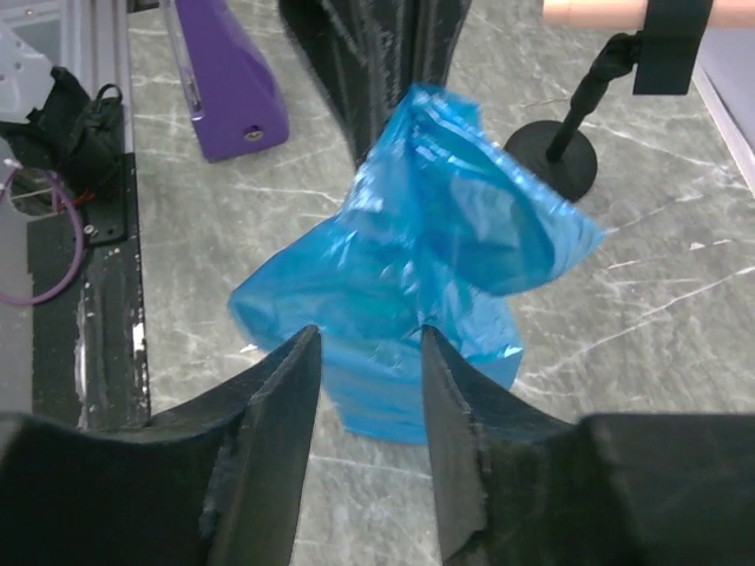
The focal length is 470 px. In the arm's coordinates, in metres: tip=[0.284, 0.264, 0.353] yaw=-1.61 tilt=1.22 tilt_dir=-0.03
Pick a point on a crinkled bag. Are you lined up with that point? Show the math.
Crinkled bag: pixel (444, 229)
Spot straight below the gripper: (370, 341)
Offset right in the image ≈ 0.021 m
Offset up in the image ≈ 0.020 m
Image right, in the arm's axes = (cos(yaw), sin(yaw)) = (cos(-1.61), sin(-1.61)) = (-0.039, -0.999)
Image up, in the arm's axes = (-sin(yaw), cos(yaw)) = (0.999, -0.039)
Move = offset right × image right + offset up × image up = 0.021 × (-0.039, -0.999) + 0.020 × (0.999, -0.039) = (0.019, -0.022) m
Target = tip + move = (0.284, 0.264) + (0.019, -0.022) = (0.303, 0.242) m
Distance to move = √(0.019² + (-0.022)²) = 0.029 m
Lined up (within 0.02 m)? 0.029 ≥ 0.02, so no
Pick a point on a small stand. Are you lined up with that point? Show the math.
Small stand: pixel (551, 147)
Spot straight below the gripper: (370, 341)
Offset right in the image ≈ 0.182 m
Offset up in the image ≈ 0.280 m
Image right, in the arm's axes = (cos(yaw), sin(yaw)) = (cos(-1.61), sin(-1.61)) = (-0.039, -0.999)
Image up, in the arm's axes = (-sin(yaw), cos(yaw)) = (0.999, -0.039)
Move = offset right × image right + offset up × image up = 0.182 × (-0.039, -0.999) + 0.280 × (0.999, -0.039) = (0.273, -0.193) m
Target = tip + move = (0.284, 0.264) + (0.273, -0.193) = (0.557, 0.071) m
Distance to move = √(0.273² + (-0.193)²) = 0.334 m
Lined up (within 0.02 m)? 0.334 ≥ 0.02, so no
